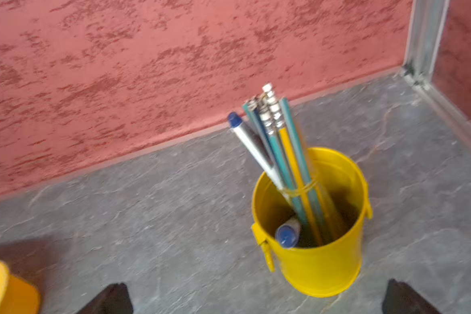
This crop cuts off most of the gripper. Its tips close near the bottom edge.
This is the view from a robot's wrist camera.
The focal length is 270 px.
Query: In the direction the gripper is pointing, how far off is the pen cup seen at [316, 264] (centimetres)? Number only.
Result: 9.3
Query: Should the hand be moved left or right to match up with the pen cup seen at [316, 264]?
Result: right
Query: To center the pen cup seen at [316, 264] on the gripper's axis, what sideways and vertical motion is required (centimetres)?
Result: right by 4.9; down by 8.9
